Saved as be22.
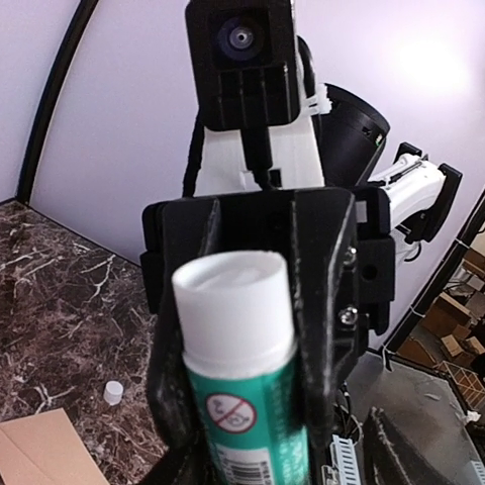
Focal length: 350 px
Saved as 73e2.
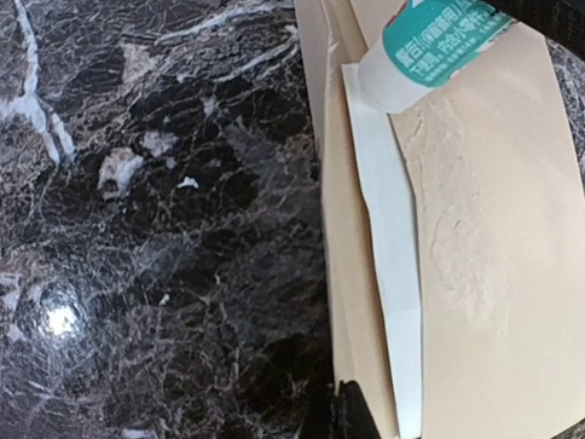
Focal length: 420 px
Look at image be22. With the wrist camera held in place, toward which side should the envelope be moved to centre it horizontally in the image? Right
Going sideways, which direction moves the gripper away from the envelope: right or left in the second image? Left
